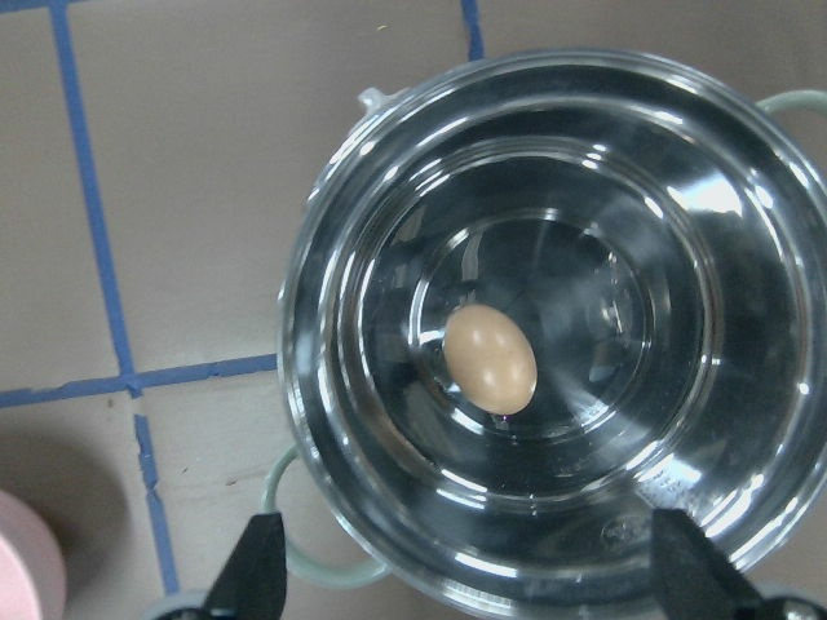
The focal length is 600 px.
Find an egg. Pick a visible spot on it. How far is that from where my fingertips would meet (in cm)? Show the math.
Where the fingertips would meet: pixel (463, 527), depth ~ 16.0 cm
Egg: pixel (489, 355), depth ~ 31.4 cm
Ahead = object depth - fingertip depth = 31.4 - 16.0 = 15.4 cm
Right of the fingertips ~ 2.5 cm
Down from the fingertips ~ -3.5 cm
Straight-line distance = sqrt(ahead**2 + right**2 + down**2) = sqrt(15.4**2 + 2.5**2 + (-3.5)**2) = 16.0 cm
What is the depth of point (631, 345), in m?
0.339
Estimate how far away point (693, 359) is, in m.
0.317
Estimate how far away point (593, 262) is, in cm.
33.5
